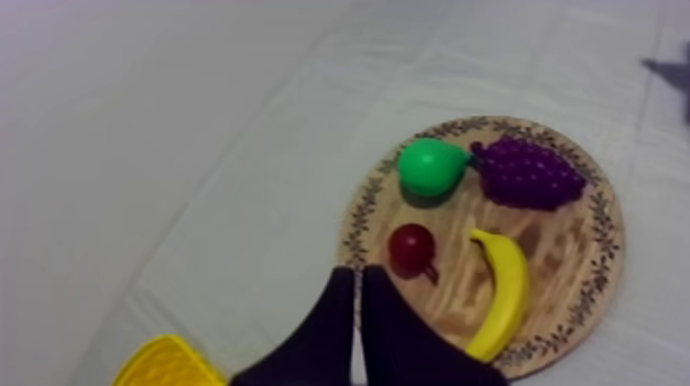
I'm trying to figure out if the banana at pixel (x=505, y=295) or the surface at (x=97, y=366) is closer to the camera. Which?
the banana at pixel (x=505, y=295)
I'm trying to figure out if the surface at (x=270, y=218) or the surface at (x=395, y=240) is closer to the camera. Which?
the surface at (x=395, y=240)
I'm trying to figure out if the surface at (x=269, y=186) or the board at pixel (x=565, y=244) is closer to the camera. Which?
the board at pixel (x=565, y=244)
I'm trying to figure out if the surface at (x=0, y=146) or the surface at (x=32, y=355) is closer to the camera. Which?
the surface at (x=0, y=146)
